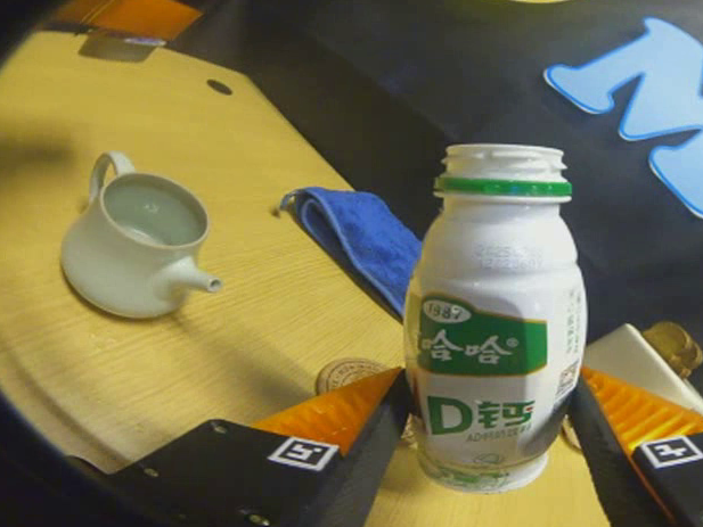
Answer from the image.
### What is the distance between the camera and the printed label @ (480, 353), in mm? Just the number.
92

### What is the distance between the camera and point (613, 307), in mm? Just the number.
408

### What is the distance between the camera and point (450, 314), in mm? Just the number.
95

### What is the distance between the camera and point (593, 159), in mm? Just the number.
379

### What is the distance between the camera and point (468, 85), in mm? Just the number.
447

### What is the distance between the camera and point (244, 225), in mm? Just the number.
309

